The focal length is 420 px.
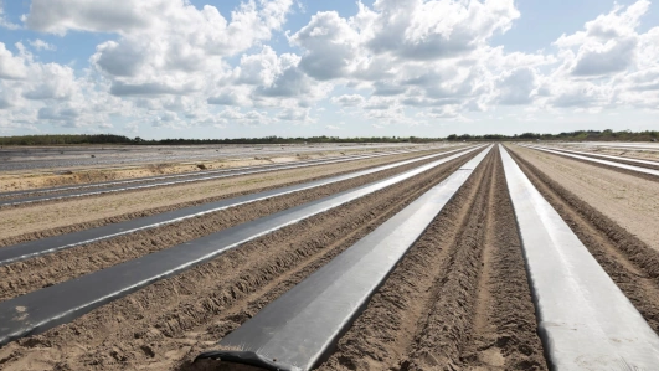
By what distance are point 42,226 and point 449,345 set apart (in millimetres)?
7186

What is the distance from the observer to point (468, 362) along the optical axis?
336 cm

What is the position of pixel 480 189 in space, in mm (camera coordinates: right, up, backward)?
(4867, -137, -14456)

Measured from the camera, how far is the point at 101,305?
390 centimetres

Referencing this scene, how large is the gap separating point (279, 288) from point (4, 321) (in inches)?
104

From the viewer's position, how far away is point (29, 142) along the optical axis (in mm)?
60865

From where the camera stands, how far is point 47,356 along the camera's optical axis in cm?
306

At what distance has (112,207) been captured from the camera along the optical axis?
9217 millimetres

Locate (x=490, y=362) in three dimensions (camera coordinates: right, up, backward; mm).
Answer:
(1211, -1365, -3384)

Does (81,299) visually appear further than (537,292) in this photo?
No

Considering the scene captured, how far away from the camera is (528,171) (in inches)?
845

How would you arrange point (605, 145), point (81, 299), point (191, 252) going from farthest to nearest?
1. point (605, 145)
2. point (191, 252)
3. point (81, 299)

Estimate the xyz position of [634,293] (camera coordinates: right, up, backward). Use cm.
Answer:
(320, -115, -488)

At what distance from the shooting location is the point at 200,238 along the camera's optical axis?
21.1 ft

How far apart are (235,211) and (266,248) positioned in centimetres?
298

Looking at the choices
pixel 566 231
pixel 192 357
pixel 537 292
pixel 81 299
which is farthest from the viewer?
pixel 566 231

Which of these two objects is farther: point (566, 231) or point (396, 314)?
point (566, 231)

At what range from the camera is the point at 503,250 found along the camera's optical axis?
664 centimetres

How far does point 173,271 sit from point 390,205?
6.64 meters

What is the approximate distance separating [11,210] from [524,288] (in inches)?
402

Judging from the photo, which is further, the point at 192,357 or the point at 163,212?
the point at 163,212

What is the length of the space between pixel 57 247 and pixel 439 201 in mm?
8439

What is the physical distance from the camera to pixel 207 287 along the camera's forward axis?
4.69 meters
